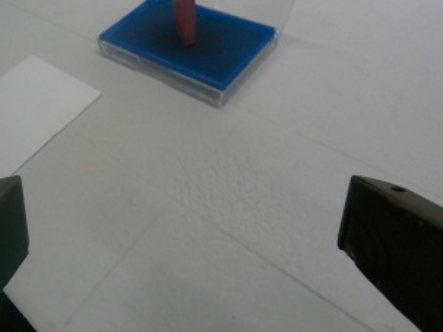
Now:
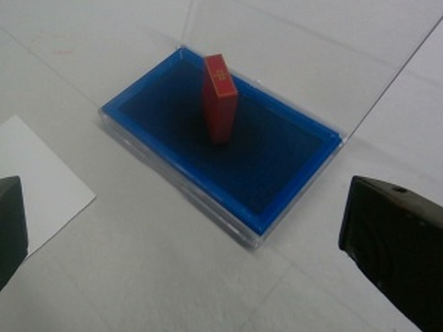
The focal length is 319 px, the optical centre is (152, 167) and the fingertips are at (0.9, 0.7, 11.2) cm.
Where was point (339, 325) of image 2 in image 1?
[283, 138]
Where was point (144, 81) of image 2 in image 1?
[129, 16]
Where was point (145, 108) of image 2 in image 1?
[132, 32]
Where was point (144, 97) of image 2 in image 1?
[130, 26]
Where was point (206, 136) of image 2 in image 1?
[179, 41]
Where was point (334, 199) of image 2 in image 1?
[275, 73]
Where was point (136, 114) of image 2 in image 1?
[126, 37]
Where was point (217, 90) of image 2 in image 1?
out of view
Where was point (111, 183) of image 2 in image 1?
[112, 84]
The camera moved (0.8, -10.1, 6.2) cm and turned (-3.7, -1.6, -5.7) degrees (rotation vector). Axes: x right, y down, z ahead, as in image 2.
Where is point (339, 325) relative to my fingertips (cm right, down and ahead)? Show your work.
In image 1: (283, 138)
Lens distortion: small
Without the rotation = (283, 138) rotated by (3.7, 1.6, 5.7) degrees = (298, 131)
Shift in y = 131 - 325 = -194 px
Pixels from centre = 131 - 167 = -36 px
Depth = (focal length × move down - pixels from centre × move ahead) / shift = (319 × (-10.1) - (-36) × 6.2) / (-194) = (-3221.9 - (-223.2)) / (-194) = -2998.7 / (-194) = 15.5 cm
Right of the camera ≈ 9.2 cm
Down from the camera ≈ 7.8 cm
Offset = (right, down, depth) - fingertips = (9.2, 7.8, 15.5) - (0.9, 0.7, 11.2) = (8.3, 7.1, 4.3) cm
Between the fingers? no
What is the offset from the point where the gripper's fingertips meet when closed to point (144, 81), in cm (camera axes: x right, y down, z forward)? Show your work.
In image 1: (129, 16)
Lens distortion: small
Without the rotation = (129, 16) rotated by (3.7, 1.6, 5.7) degrees = (154, -11)
Shift in y = -11 - 81 = -92 px
Pixels from centre = -11 - 167 = -178 px
Depth = (focal length × move down - pixels from centre × move ahead) / shift = (319 × (-10.1) - (-178) × 6.2) / (-92) = (-3221.9 - (-1103.6)) / (-92) = -2118.3 / (-92) = 23.0 cm
Right of the camera = (x - centre x) × depth / focal length = (144 - 152) × 23.0 / 319 = -0.6 cm
Down from the camera = (y - centre y) × depth / focal length = (81 - 167) × 23.0 / 319 = -6.2 cm
Offset = (right, down, depth) - fingertips = (-0.6, -6.2, 23.0) - (0.9, 0.7, 11.2) = (-1.5, -6.9, 11.8) cm
Between the fingers? no
